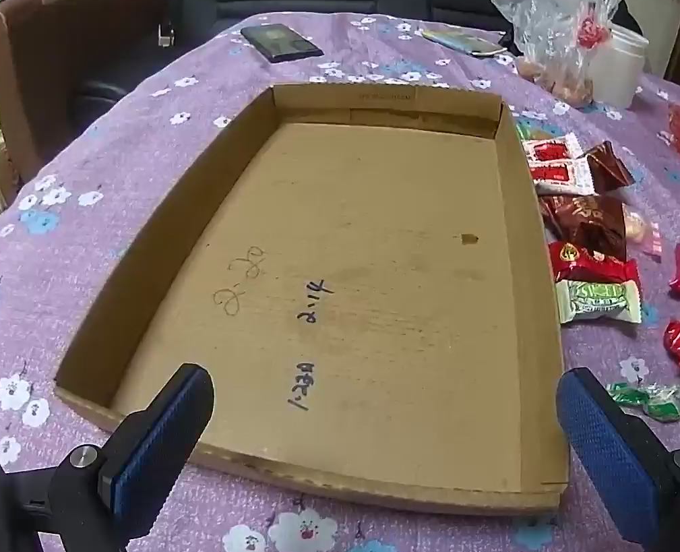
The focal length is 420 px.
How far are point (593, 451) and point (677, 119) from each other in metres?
0.561

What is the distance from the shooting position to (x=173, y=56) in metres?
1.316

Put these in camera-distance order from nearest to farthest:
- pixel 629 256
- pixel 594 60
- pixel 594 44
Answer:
pixel 629 256 < pixel 594 44 < pixel 594 60

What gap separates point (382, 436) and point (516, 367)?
7.7 centimetres

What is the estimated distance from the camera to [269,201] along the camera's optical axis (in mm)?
295

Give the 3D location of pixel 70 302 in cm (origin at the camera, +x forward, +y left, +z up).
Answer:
(23.6, 18.2, -1.9)

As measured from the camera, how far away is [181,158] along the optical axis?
13.58 inches

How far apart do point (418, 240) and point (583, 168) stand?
15.5 cm

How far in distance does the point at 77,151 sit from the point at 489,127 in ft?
1.388

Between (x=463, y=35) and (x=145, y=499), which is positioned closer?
(x=145, y=499)

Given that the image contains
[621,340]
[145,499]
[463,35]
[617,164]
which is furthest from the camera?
[463,35]

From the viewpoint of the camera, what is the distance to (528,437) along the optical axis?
0.535 ft

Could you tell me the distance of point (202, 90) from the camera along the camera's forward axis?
441mm

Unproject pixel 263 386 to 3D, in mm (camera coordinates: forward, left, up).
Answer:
(200, 39, -55)

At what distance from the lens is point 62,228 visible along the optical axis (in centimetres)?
28.6

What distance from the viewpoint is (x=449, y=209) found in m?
0.281

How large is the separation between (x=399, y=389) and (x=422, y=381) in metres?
0.012

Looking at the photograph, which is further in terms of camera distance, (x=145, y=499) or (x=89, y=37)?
(x=89, y=37)

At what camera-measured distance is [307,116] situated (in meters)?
0.368

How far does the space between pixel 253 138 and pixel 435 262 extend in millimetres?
189

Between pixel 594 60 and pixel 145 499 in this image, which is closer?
pixel 145 499

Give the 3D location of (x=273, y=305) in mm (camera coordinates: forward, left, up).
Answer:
(233, 37, -17)

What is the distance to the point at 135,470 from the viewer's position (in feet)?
0.231
